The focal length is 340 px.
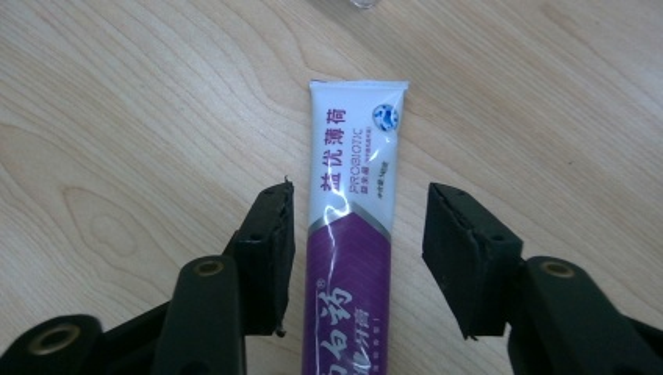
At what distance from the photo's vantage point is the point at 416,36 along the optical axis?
0.174m

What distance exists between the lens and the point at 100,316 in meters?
0.145

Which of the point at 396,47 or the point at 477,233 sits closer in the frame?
the point at 477,233

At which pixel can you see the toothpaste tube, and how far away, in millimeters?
[352, 227], 136 millimeters

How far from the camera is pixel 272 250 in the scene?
0.073 meters

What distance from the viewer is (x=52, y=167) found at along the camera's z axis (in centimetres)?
15.7

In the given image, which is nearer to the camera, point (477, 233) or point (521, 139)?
point (477, 233)

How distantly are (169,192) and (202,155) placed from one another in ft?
0.074

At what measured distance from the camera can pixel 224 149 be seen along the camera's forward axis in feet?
0.527

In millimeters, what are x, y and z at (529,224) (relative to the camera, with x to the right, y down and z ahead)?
(92, 17, 157)

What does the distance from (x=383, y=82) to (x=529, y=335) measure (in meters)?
0.125

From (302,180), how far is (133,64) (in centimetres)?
10.3

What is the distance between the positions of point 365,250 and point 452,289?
0.057m

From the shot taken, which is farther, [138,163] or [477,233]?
[138,163]

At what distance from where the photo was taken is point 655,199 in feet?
0.527

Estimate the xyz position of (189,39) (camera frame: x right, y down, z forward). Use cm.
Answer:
(-7.1, -7.5, 17.1)

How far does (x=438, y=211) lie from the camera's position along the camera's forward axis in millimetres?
88

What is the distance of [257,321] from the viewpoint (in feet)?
0.241
